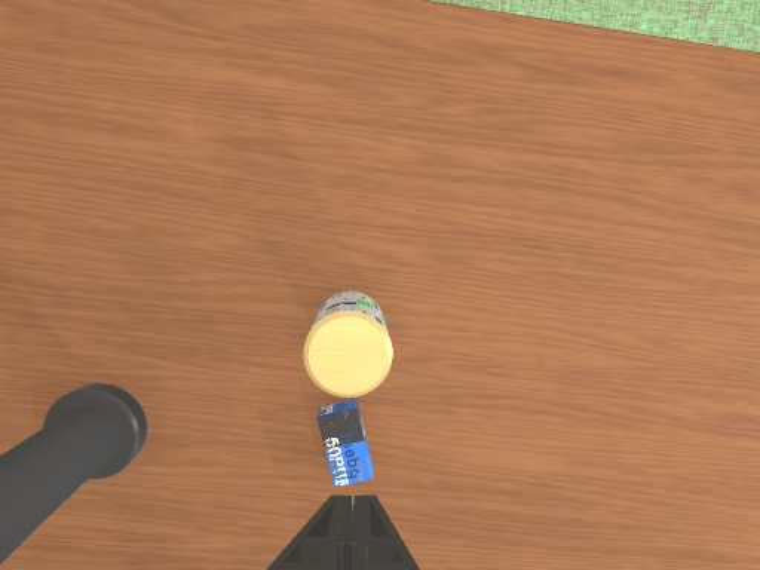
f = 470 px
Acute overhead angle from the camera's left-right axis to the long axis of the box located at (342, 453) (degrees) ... 78
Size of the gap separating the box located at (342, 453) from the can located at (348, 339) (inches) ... 1.7
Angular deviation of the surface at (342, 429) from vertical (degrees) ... 90
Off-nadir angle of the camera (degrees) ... 7
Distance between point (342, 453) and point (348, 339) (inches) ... 6.5
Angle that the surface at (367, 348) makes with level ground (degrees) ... 0
